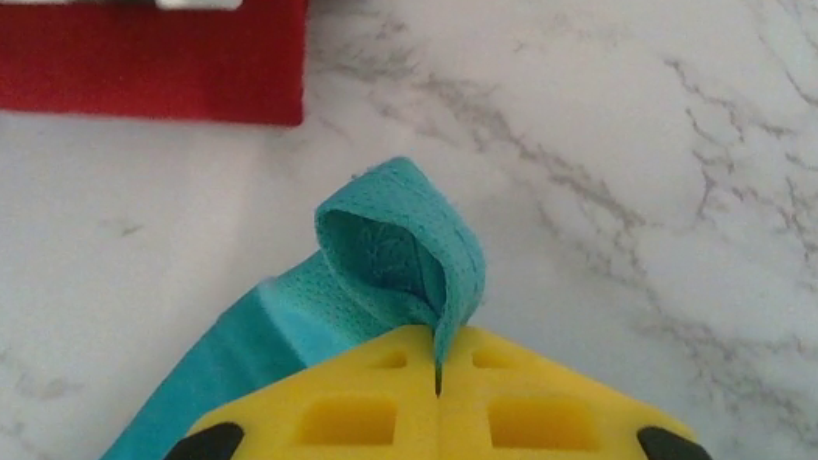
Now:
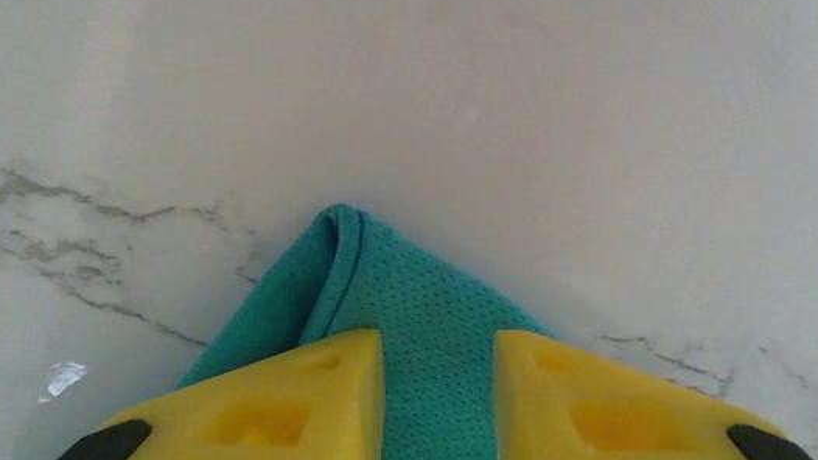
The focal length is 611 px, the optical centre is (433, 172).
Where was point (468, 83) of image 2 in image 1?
[121, 280]
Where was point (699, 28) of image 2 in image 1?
[245, 236]
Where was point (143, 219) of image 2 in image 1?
out of view
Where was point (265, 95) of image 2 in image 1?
[23, 297]
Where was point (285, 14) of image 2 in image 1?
[30, 260]
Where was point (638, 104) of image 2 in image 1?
[218, 279]
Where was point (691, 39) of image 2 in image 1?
[241, 242]
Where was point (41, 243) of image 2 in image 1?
out of view
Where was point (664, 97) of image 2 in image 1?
[233, 273]
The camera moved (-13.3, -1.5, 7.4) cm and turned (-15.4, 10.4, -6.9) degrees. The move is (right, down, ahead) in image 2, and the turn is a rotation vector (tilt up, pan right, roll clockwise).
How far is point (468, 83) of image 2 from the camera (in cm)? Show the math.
Same point in image 1: (121, 280)
Lens distortion: small
With the camera's turn undone = (121, 280) rotated by (15.4, -10.4, 6.9) degrees = (-36, 67)
Shift in x = -36 - 468 = -504 px
Pixels from centre = -36 - 433 = -469 px
Depth = (focal length × move right - pixels from centre × move ahead) / shift = (611 × (-13.3) - (-469) × 7.4) / (-504) = (-8126.3 - (-3470.6)) / (-504) = -4655.7 / (-504) = 9.2 cm
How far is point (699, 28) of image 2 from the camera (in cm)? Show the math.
Same point in image 1: (245, 236)
Lens distortion: small
With the camera's turn undone = (245, 236) rotated by (15.4, -10.4, 6.9) degrees = (114, 36)
Shift in x = 114 - 699 = -585 px
Pixels from centre = 114 - 433 = -319 px
Depth = (focal length × move right - pixels from centre × move ahead) / shift = (611 × (-13.3) - (-319) × 7.4) / (-585) = (-8126.3 - (-2360.6)) / (-585) = -5765.7 / (-585) = 9.9 cm
